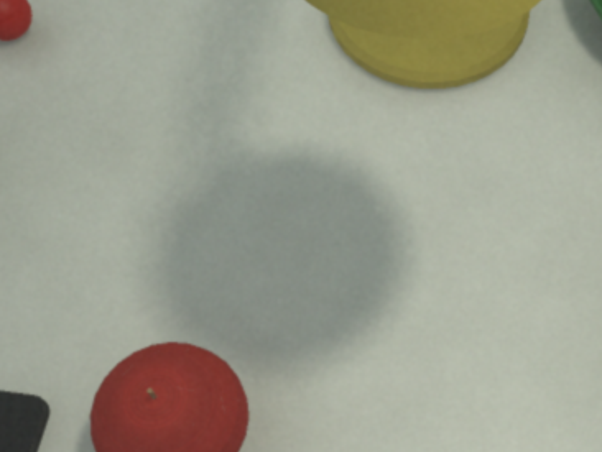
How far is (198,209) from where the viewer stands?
597 mm

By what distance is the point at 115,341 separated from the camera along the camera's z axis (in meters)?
0.556

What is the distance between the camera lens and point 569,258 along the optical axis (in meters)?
0.554

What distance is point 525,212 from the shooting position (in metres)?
0.574

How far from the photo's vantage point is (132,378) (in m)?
0.464
